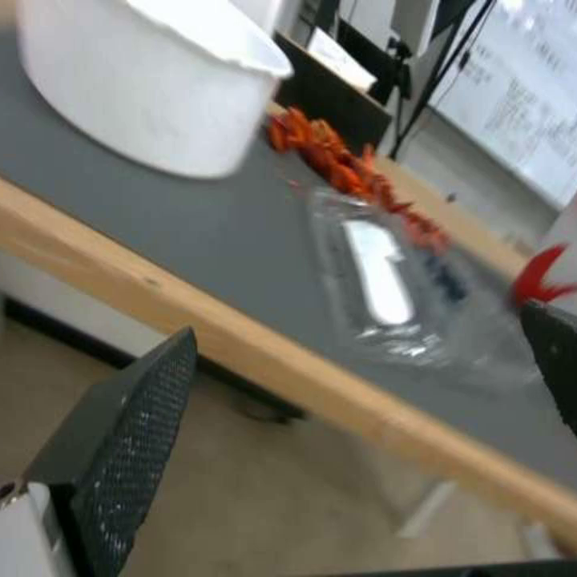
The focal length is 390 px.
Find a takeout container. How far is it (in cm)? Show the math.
Location: (170, 81)
Opposite edges: (37, 88), (274, 88)
Size in pixels = 274 - 37 = 237 px
Physical size: about 17.9 cm
Distance from the camera = focal length * physical size / size in pixels = 390 * 17.9 / 237 = 29.5 cm
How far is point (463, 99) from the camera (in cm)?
244.2
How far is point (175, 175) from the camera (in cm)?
32.1
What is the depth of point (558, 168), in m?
2.630
